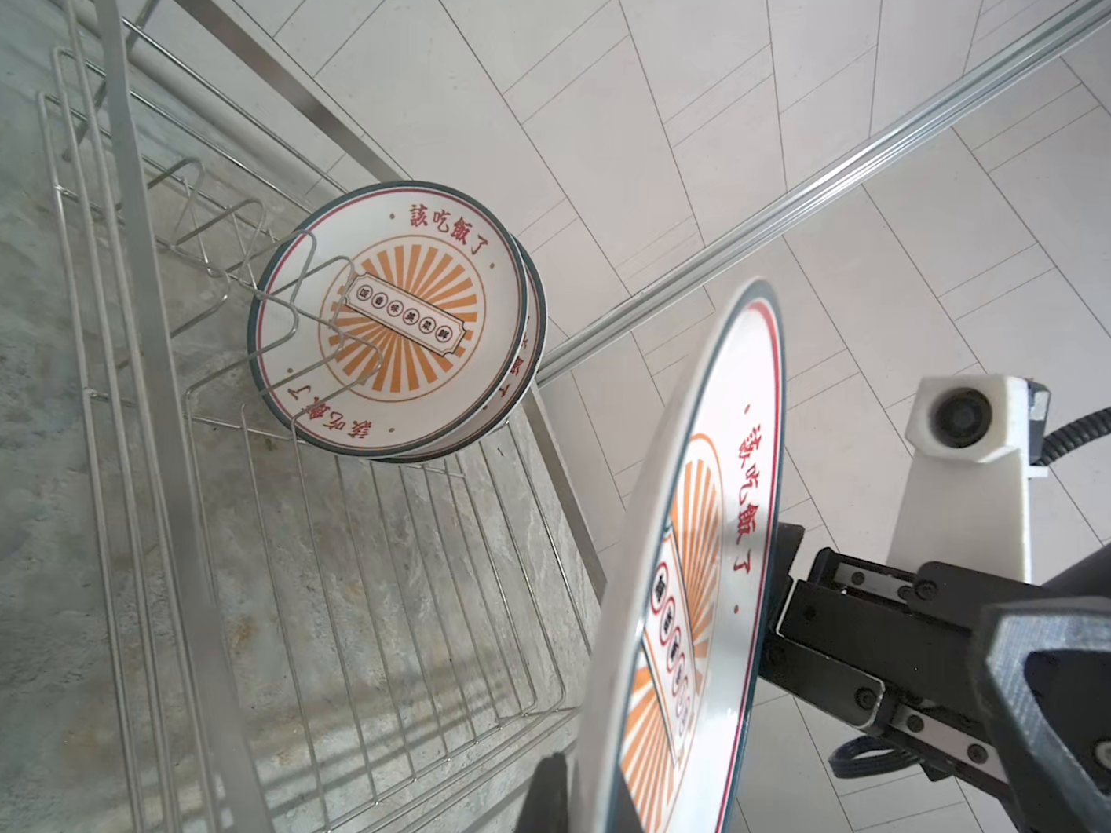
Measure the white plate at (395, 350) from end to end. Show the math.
Physical span ~ 17.7 cm
Endpoints: (296, 426), (485, 209)
Span in pixels = sqrt((485 - 296)**2 + (426 - 209)**2) = 288 px
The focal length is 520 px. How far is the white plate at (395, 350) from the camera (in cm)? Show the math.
Depth = focal length * physical span / span in pixels = 520 * 17.7 / 288 = 32.0 cm
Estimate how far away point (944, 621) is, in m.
0.199
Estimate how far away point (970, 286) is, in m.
0.699
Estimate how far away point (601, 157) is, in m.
0.625
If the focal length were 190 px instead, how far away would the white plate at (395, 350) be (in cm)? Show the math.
Depth = focal length * physical span / span in pixels = 190 * 17.7 / 288 = 11.7 cm
